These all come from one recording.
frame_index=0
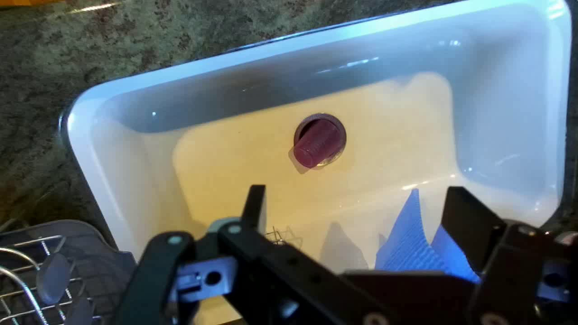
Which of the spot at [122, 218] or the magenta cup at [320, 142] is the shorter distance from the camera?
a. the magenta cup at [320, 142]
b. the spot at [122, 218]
b. the spot at [122, 218]
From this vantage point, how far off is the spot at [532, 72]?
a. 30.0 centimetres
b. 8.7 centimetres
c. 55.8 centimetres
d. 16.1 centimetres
c. 55.8 centimetres
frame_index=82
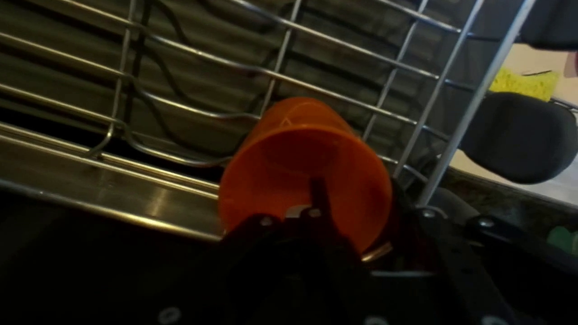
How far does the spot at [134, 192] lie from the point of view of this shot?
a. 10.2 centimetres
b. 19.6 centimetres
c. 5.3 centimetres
b. 19.6 centimetres
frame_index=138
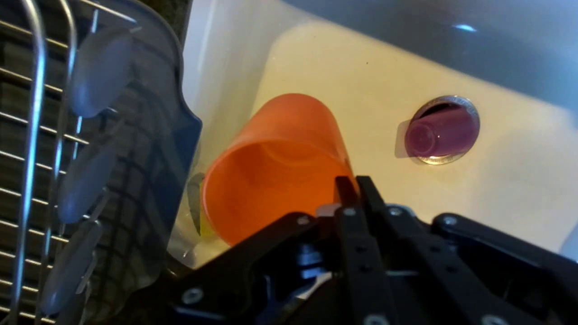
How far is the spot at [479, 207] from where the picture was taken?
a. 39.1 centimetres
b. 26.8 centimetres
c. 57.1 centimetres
c. 57.1 centimetres
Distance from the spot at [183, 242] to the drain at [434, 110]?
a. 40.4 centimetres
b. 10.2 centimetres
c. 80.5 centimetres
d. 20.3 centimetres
a. 40.4 centimetres
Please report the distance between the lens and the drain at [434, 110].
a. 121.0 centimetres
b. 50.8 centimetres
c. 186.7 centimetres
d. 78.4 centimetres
b. 50.8 centimetres
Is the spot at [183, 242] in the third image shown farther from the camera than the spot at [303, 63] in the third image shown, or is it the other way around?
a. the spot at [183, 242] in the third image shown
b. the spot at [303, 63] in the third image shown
b. the spot at [303, 63] in the third image shown
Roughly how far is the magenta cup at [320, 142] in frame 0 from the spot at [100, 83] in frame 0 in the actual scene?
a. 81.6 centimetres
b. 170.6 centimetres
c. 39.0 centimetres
c. 39.0 centimetres
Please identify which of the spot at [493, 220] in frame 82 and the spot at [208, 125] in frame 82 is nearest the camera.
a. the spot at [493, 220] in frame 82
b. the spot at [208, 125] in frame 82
a. the spot at [493, 220] in frame 82
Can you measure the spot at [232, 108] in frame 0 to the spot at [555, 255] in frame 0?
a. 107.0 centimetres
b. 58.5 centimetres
b. 58.5 centimetres
